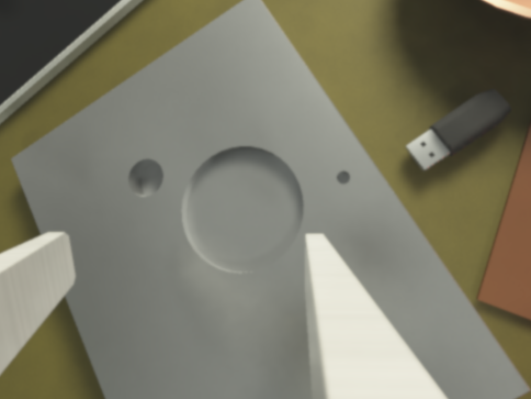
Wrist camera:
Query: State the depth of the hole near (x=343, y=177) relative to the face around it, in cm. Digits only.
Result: 0.4
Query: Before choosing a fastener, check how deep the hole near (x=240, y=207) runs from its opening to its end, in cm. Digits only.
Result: 0.5
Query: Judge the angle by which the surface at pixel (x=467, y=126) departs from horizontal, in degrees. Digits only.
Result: 2
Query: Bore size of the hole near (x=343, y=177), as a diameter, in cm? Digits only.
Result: 0.5
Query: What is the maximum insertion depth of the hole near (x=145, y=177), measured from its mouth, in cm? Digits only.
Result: 1.0
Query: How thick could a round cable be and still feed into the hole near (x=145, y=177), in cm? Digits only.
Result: 1.7
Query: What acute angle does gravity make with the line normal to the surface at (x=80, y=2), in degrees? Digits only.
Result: 0
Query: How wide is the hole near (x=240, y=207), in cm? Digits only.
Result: 5.2
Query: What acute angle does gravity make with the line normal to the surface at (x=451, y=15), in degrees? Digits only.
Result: 0
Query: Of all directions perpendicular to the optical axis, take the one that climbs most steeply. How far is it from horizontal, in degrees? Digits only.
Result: 15
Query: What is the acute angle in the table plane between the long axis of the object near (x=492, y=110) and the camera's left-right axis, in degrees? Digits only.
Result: 33
